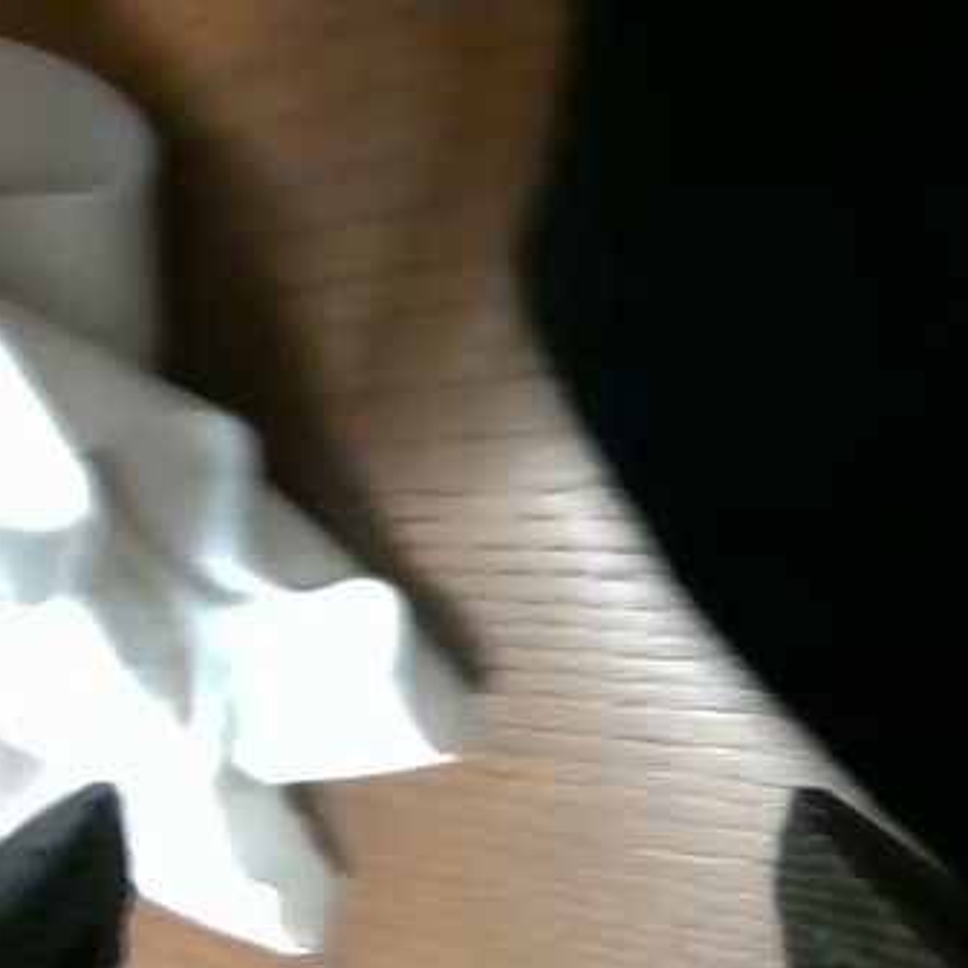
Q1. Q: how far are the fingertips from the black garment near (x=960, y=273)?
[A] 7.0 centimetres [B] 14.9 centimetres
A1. A

